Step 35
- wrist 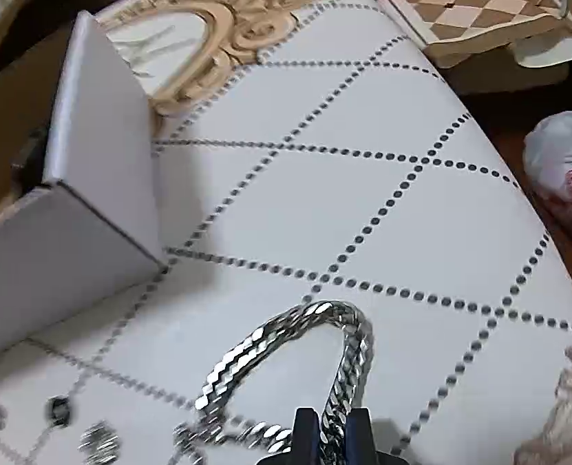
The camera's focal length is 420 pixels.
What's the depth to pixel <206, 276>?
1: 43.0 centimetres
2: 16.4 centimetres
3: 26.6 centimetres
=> 2
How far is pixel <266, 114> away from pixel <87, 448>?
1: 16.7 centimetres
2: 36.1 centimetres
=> 1
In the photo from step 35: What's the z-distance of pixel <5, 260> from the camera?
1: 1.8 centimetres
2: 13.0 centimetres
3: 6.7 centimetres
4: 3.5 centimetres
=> 2
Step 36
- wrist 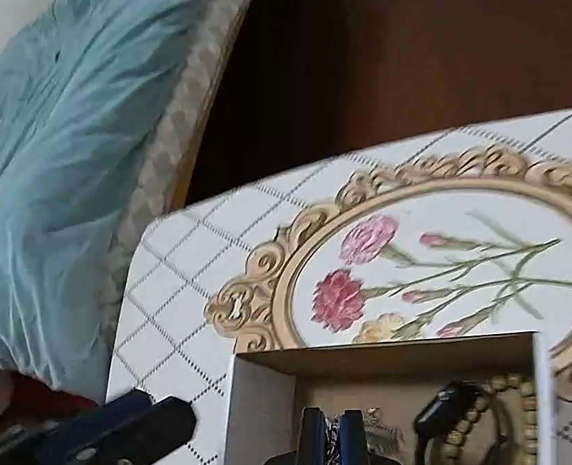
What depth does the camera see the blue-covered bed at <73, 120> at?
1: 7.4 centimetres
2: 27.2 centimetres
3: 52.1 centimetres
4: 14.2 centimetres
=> 3
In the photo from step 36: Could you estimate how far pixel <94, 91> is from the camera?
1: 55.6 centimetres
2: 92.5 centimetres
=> 1
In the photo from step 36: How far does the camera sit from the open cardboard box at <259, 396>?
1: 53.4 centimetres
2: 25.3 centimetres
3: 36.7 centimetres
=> 2
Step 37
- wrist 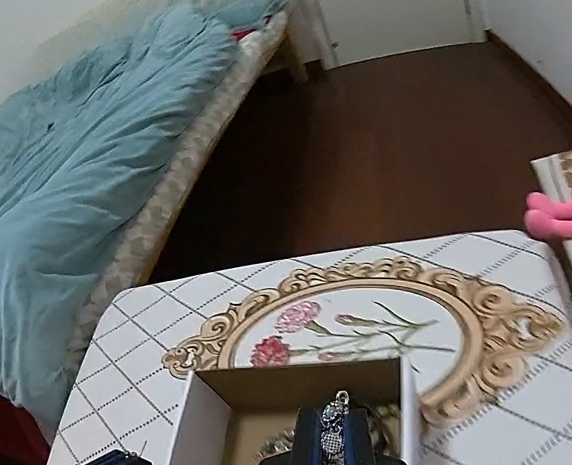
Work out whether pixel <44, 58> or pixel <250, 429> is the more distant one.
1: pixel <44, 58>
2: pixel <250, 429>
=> 1
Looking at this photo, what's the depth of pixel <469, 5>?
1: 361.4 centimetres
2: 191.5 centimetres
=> 2
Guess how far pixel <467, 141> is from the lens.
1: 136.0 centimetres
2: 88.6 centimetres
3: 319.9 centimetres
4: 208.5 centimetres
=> 1
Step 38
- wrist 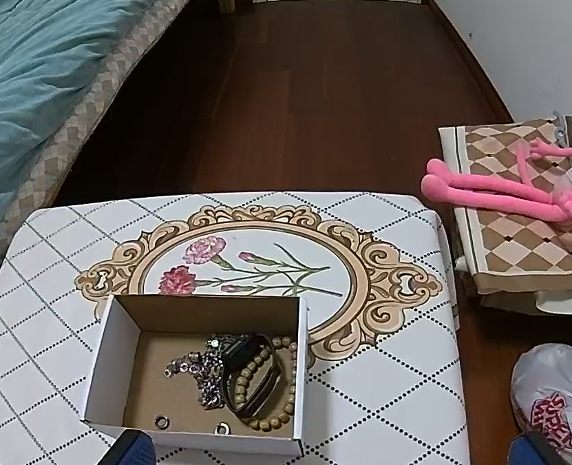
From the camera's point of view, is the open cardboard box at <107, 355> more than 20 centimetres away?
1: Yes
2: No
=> 1
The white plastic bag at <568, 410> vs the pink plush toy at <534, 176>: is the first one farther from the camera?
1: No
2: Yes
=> 1
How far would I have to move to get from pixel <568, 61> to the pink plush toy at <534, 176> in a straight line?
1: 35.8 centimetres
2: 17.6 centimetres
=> 1
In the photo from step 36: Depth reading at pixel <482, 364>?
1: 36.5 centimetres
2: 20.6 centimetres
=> 2
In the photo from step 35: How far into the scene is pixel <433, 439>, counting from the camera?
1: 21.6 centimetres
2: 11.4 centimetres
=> 2
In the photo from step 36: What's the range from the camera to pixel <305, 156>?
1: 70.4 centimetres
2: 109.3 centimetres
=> 2
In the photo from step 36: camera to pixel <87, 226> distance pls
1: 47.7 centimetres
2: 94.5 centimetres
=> 1
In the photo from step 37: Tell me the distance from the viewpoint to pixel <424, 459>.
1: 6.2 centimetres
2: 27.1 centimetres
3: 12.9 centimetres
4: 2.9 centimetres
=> 2
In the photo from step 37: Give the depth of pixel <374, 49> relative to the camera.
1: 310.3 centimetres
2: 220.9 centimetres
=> 2
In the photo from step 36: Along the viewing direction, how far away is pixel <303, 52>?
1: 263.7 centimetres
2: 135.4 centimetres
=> 2
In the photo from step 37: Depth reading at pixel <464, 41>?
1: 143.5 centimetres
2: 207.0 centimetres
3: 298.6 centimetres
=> 2
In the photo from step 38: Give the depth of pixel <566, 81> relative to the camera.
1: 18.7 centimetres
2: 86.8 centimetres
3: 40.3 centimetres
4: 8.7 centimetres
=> 2
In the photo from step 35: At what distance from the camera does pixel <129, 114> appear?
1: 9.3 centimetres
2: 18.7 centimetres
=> 2
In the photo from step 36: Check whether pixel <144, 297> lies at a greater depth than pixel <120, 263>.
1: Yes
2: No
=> 2
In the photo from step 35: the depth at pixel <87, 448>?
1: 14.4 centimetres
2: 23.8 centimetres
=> 1
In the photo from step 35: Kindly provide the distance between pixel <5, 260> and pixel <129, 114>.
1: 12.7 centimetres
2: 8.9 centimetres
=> 2
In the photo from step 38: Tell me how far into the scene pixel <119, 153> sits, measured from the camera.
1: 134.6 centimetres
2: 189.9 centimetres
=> 1
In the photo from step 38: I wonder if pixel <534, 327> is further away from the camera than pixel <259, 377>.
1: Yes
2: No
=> 1
